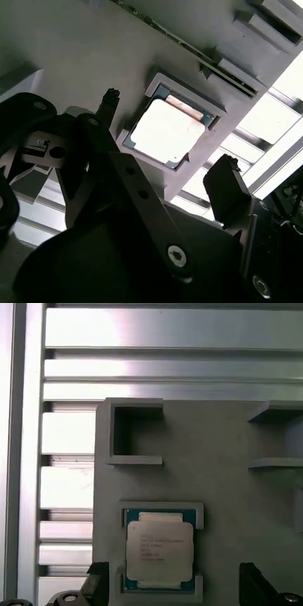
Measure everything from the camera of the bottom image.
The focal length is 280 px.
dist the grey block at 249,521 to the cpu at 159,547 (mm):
67
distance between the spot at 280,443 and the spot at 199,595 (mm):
118
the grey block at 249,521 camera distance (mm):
193
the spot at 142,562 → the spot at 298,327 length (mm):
204
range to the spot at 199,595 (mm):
178
